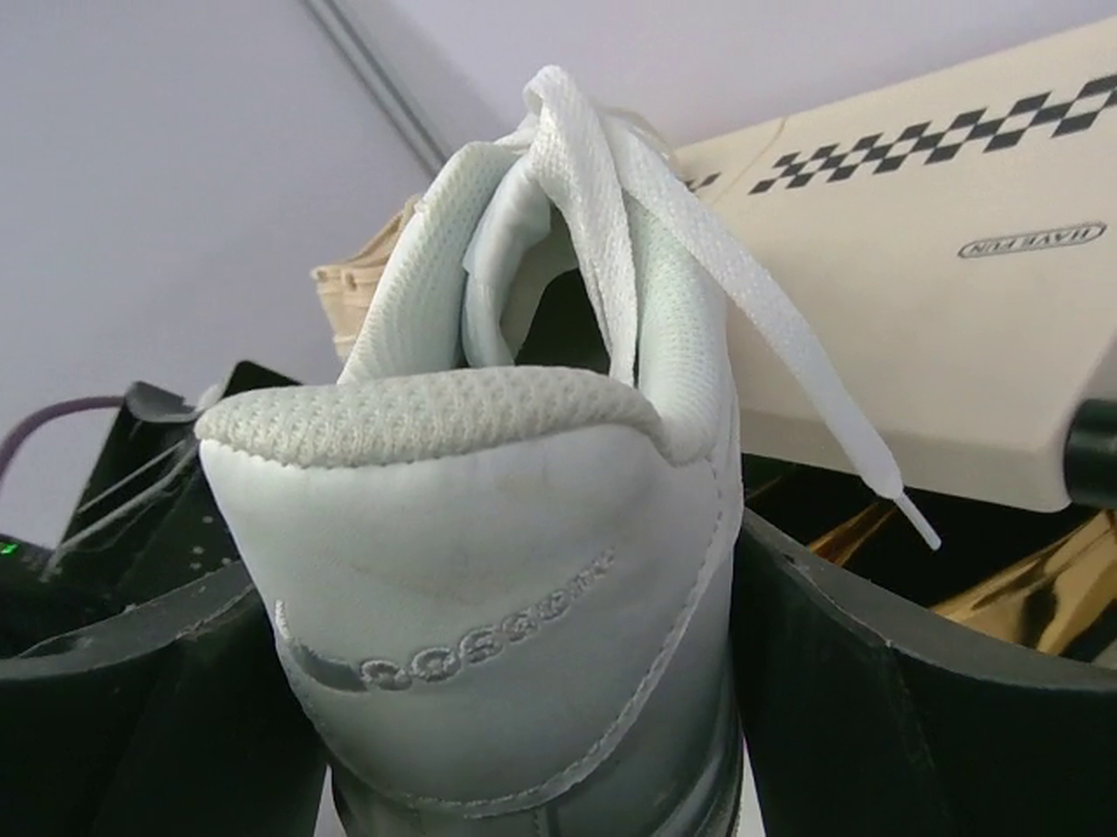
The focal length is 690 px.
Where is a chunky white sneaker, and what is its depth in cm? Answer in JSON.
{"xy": [486, 541], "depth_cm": 7.7}
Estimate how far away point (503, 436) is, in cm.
7.4
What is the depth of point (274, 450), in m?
0.074
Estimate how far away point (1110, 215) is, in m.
0.205
